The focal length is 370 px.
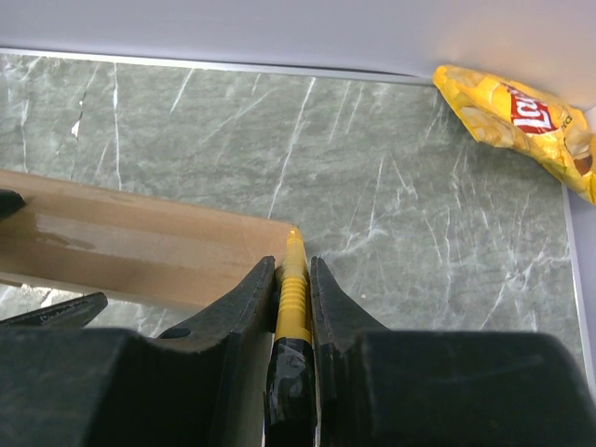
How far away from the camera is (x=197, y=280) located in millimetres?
217

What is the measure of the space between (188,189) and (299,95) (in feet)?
0.585

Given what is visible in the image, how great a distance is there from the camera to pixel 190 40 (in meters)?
0.435

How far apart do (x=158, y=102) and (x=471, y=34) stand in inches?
14.42

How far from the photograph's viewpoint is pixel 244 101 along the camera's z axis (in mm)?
446

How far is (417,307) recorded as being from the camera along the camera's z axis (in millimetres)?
417

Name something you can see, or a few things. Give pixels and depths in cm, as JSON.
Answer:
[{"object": "yellow utility knife", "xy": [292, 289], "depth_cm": 11.9}]

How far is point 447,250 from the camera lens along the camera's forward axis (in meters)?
0.435

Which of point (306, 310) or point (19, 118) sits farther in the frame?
point (19, 118)

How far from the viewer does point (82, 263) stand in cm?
21.0

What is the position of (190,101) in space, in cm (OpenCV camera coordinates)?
(-13.8, -14.5, 43.9)

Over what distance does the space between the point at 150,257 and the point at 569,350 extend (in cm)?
47.3

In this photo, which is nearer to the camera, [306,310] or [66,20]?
[306,310]

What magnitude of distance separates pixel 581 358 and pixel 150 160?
0.554 metres

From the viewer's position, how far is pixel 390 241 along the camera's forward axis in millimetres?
430

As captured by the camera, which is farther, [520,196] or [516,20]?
[520,196]

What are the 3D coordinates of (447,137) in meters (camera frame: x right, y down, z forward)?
(0.182, -0.107, 0.466)

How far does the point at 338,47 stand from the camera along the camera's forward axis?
0.438m
